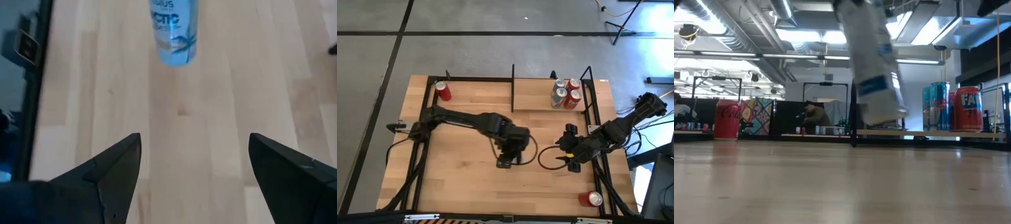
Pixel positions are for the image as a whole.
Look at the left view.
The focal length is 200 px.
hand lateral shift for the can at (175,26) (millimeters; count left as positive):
+13
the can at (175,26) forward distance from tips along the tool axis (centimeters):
14.7
